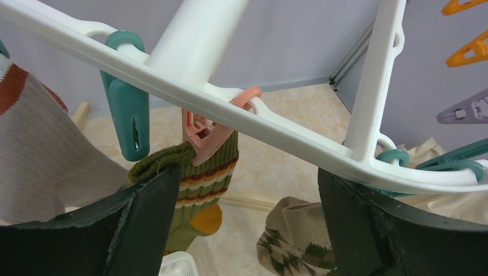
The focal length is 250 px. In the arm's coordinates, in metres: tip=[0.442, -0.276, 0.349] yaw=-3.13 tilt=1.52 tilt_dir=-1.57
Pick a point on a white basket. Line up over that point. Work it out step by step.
White basket: at (175, 263)
Spot straight below the gripper: (190, 266)
Offset right in the picture ≈ -0.027 m
Offset up in the picture ≈ -0.010 m
Picture right, in the arm's axes = (cos(yaw), sin(yaw)) = (cos(-3.13), sin(-3.13)) = (-1.000, -0.012)
Picture up, in the arm's axes = (-sin(yaw), cos(yaw)) = (0.012, -1.000)
Move = offset right · picture right + offset up · picture up = -0.027 · (-1.000, -0.012) + (-0.010) · (0.012, -1.000) = (0.027, 0.010) m
Target = tip + move = (0.442, -0.276) + (0.027, 0.010) = (0.469, -0.266) m
Distance to move = √(0.027² + 0.010²) = 0.029 m
Lined up before the move (within 0.02 m)? 0.029 ≥ 0.02, so no
